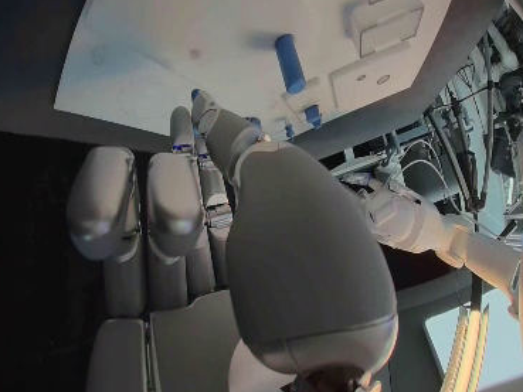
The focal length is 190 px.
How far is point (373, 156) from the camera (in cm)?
151.7
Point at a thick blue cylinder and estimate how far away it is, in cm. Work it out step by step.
Pixel: (291, 67)
Edge pixels: (282, 35), (297, 93)
Apparent size = √((297 - 282)² + (93 - 35)²) = 60 px
Actual size ≈ 4.3 cm
Depth = focal length × actual size / apparent size = 190 × 4.3 / 60 = 13.6 cm
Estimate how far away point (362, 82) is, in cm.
23.7
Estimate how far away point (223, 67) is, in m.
0.172
